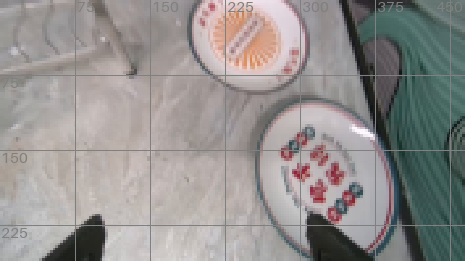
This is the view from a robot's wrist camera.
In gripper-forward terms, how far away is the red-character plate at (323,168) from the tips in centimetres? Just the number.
16.3

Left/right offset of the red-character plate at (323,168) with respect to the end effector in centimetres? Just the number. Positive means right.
17.3

